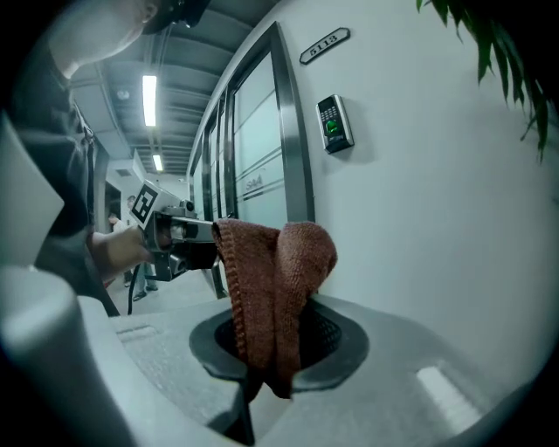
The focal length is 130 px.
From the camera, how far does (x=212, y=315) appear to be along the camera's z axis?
56 millimetres

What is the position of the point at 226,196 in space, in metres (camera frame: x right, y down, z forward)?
(-0.482, -0.224, 1.121)

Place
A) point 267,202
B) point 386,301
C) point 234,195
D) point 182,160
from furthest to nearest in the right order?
point 182,160
point 234,195
point 267,202
point 386,301

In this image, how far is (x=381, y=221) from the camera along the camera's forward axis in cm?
29.1

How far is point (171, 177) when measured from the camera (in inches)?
154.39

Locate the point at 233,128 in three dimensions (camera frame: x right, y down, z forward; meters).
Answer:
(-0.441, -0.877, 1.055)

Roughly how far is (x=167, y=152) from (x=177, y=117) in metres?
1.662

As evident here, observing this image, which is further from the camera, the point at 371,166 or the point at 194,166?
the point at 194,166

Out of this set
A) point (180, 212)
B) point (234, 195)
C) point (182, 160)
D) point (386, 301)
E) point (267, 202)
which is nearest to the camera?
point (180, 212)

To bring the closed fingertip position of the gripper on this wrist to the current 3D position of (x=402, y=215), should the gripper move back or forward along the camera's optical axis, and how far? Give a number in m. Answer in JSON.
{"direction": "forward", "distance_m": 0.145}

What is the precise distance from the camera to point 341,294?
15.15 inches

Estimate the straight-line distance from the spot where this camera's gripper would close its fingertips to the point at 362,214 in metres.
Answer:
0.329

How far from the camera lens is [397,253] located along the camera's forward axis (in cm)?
26.1

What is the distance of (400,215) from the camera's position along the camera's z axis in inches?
10.01

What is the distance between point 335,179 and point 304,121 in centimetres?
28.2

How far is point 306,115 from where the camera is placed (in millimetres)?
435

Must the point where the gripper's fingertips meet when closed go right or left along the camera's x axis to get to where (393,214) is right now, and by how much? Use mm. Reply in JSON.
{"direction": "right", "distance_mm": 285}

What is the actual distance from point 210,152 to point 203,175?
363 mm

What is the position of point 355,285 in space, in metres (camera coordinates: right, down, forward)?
(0.229, 0.192, 0.347)

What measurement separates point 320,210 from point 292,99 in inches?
18.82

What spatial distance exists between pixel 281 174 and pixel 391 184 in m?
0.493

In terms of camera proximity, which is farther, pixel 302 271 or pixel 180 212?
pixel 180 212

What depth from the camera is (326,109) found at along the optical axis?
333mm

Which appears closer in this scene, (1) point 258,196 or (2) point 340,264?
(2) point 340,264

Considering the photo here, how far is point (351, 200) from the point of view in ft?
1.145

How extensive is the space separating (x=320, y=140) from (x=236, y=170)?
85.5cm

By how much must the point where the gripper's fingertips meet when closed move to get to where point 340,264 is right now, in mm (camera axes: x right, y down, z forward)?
(195, 83, 279)
